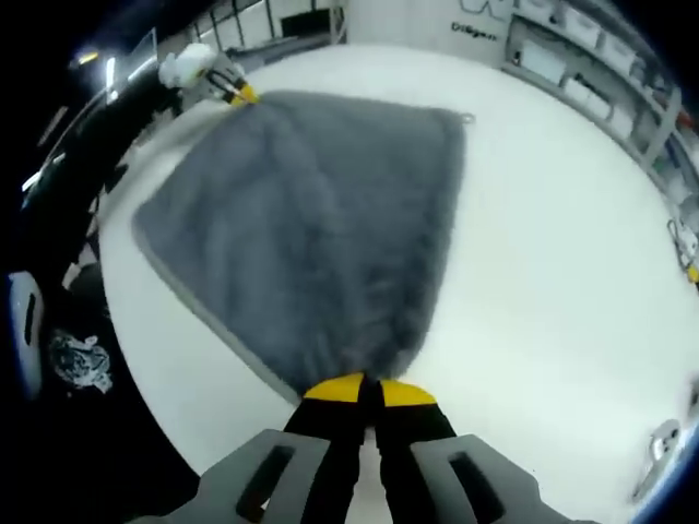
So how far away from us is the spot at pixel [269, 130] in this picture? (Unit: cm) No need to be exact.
21
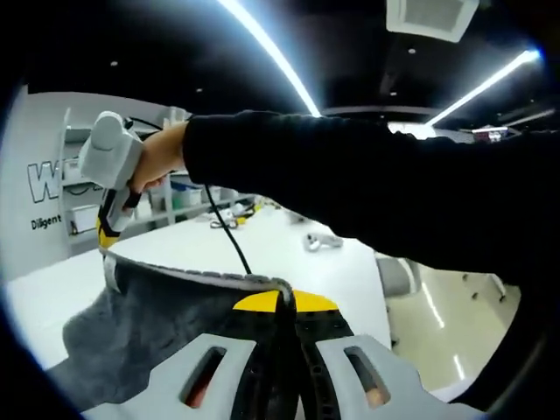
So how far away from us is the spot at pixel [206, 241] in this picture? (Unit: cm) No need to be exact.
73
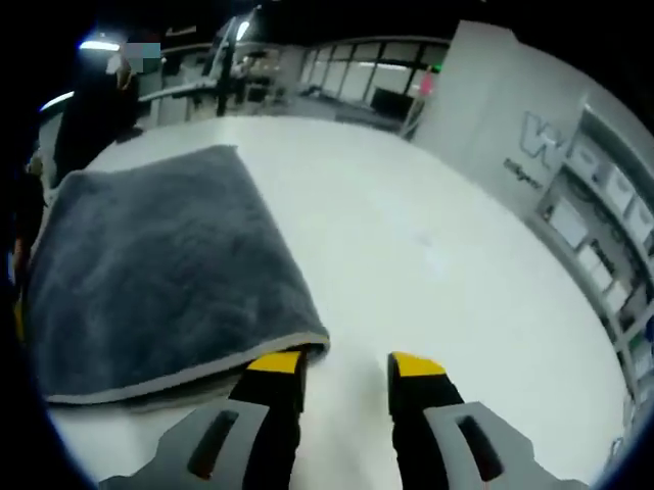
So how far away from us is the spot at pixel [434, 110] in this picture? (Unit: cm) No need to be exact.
199
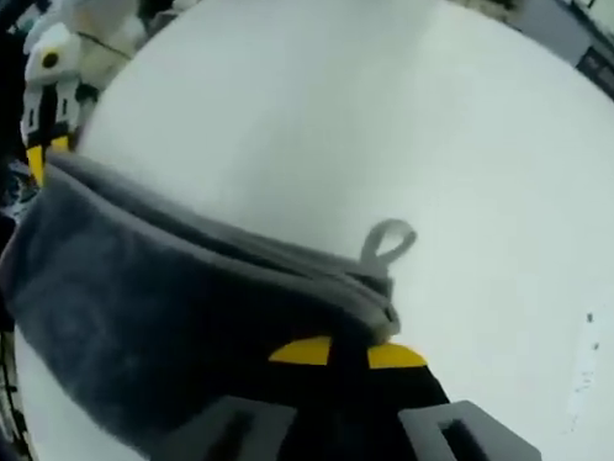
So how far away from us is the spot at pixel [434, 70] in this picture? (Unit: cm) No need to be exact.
20
